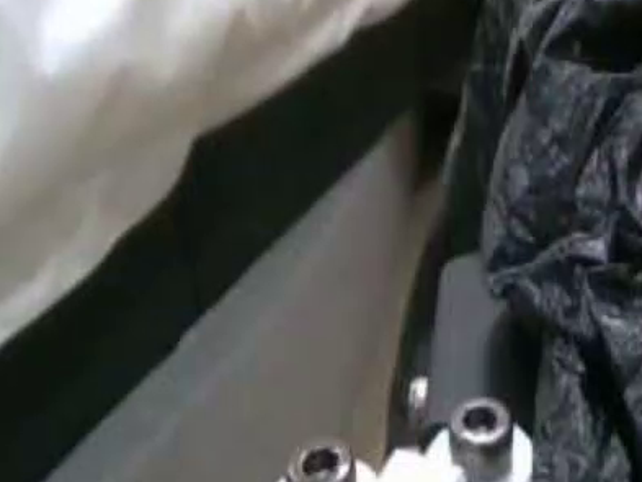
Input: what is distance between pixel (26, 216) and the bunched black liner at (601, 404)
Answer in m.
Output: 0.377 m or so.
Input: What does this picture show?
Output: A blurry close-up shows crinkled black plastic on the right, pale crumpled material at the upper left above a dark band and a grey surface, and two metal bolts at the bottom edge.
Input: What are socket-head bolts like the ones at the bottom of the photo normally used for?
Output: They are used to fasten parts together.
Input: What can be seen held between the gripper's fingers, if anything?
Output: Nothing that can be seen.
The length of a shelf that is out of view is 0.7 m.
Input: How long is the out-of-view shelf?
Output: 0.7 m
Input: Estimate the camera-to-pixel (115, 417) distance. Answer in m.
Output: 0.548 m, roughly.
